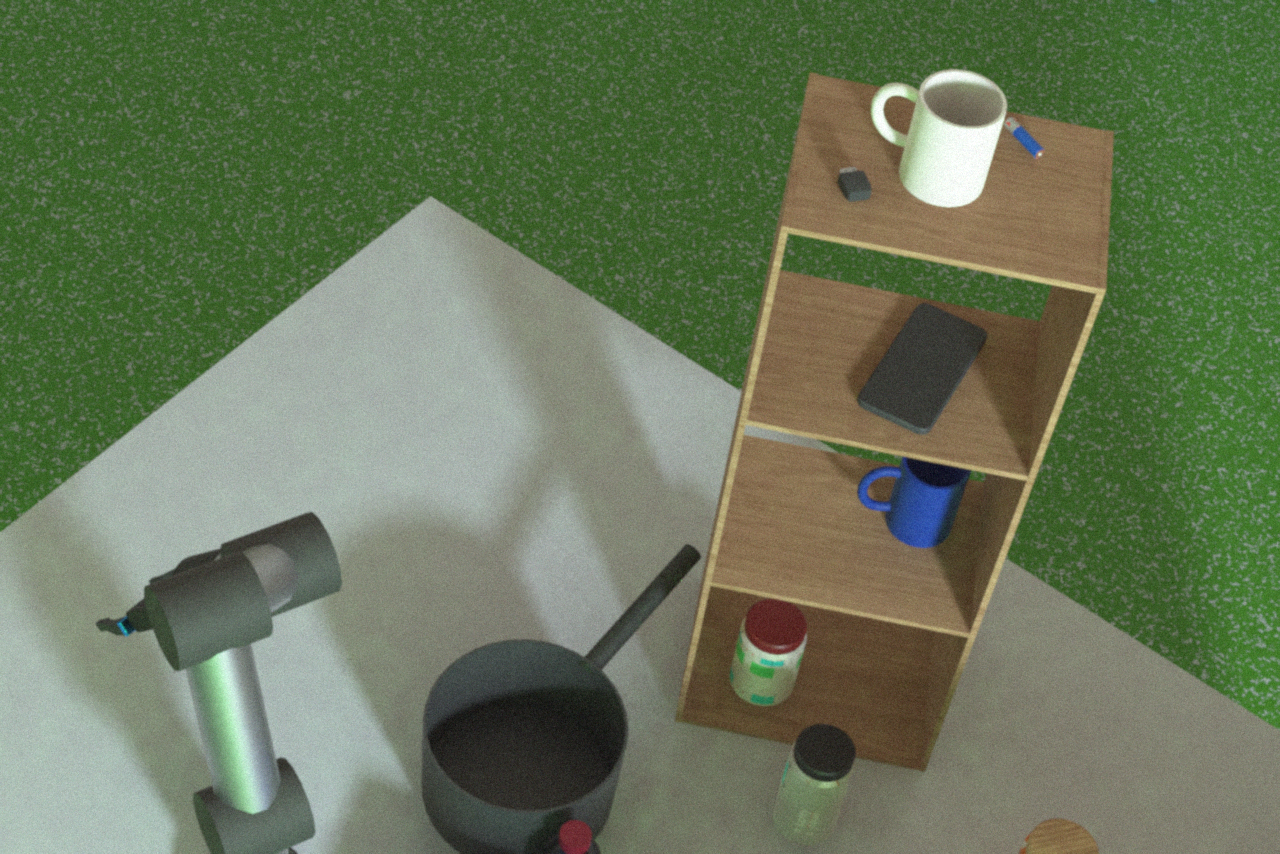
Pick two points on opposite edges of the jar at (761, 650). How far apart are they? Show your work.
Physical span ≈ 6.6 cm
Edge pixels: (737, 644), (800, 660)
Span in the image = √((800 − 737)² + (660 − 644)²) = 65 px
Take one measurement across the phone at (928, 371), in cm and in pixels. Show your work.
Physical span ≈ 7.1 cm
Edge pixels: (889, 347), (955, 388)
Span in the image = √((955 − 889)² + (388 − 347)²) = 78 px
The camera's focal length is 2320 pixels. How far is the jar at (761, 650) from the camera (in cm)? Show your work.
Depth = focal length × physical span / span in the image = 2320 × 6.6 / 65 = 235.6 cm
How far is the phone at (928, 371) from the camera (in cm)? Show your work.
Depth = focal length × physical span / span in the image = 2320 × 7.1 / 78 = 211.2 cm
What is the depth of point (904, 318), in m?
2.141
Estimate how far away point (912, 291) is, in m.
3.798
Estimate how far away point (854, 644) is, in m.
2.485
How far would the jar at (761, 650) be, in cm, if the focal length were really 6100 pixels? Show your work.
Depth = focal length × physical span / span in the image = 6100 × 6.6 / 65 = 619.4 cm
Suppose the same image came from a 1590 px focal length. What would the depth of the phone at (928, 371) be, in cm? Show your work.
Depth = focal length × physical span / span in the image = 1590 × 7.1 / 78 = 144.7 cm
